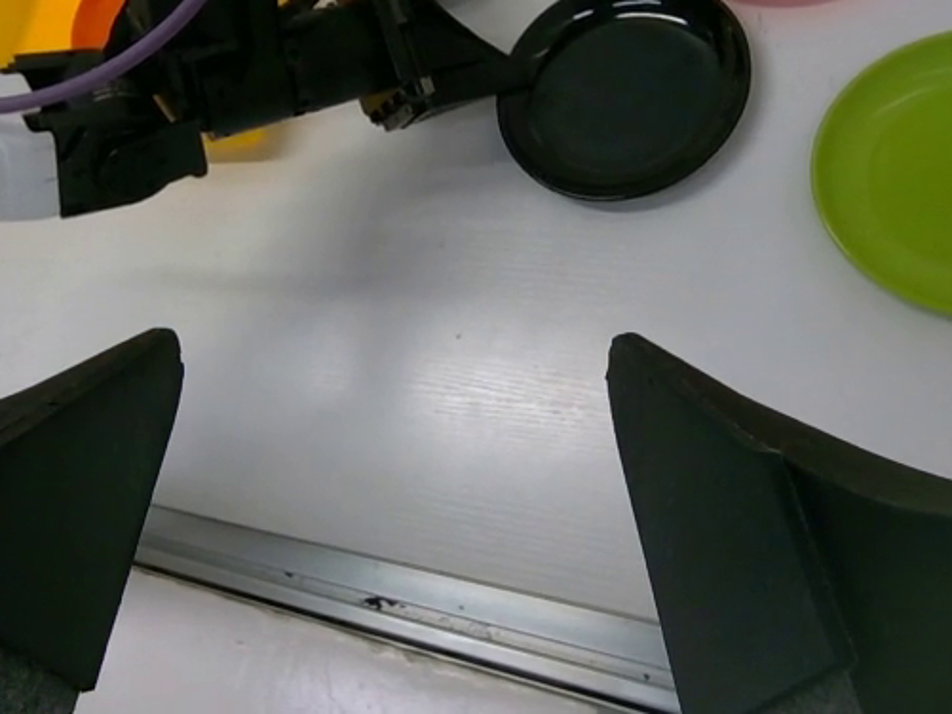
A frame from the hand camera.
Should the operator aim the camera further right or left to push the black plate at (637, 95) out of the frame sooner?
left
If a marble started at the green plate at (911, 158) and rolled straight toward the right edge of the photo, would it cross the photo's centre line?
no
